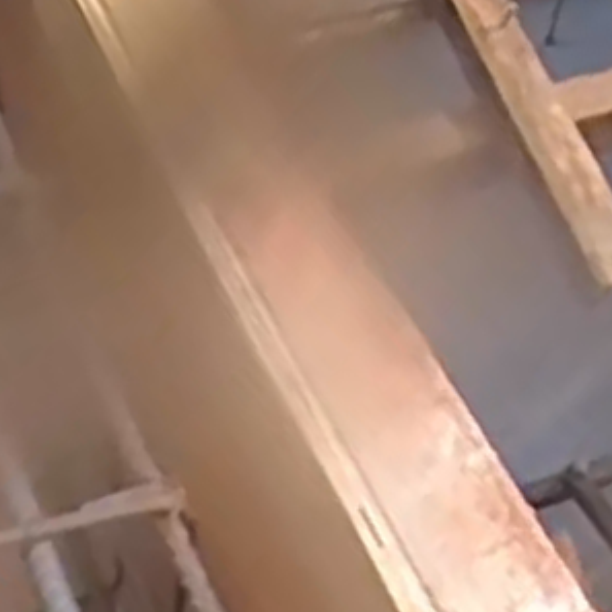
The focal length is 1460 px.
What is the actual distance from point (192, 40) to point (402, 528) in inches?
12.13

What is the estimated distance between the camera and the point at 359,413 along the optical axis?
0.612m

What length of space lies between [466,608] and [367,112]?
90.2 centimetres

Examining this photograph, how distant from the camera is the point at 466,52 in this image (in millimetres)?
1336

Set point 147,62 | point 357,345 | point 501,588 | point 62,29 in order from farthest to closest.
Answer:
point 62,29, point 147,62, point 357,345, point 501,588

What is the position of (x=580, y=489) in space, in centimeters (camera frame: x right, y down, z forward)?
(42.6, 28.4, 230.9)

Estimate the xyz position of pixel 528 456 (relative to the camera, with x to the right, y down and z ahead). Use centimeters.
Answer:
(37.8, 25.5, 252.1)

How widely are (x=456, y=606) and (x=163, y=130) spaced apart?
0.294 m

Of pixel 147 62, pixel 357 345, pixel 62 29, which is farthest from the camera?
pixel 62 29

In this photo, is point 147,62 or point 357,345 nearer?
point 357,345

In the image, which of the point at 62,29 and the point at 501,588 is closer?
the point at 501,588

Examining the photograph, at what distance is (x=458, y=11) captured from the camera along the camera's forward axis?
4.376ft

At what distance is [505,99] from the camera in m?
1.294

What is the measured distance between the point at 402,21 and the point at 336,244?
0.725m

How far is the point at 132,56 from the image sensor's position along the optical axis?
29.53 inches

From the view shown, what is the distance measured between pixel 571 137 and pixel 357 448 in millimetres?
713

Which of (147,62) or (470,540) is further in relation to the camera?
(147,62)

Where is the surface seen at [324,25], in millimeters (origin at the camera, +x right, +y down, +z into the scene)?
(18, -268, 1386)

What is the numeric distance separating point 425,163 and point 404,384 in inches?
31.82

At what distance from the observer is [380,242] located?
2224mm

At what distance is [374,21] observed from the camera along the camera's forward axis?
1373 mm

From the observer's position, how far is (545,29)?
1628 millimetres

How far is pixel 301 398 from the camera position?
0.615 meters
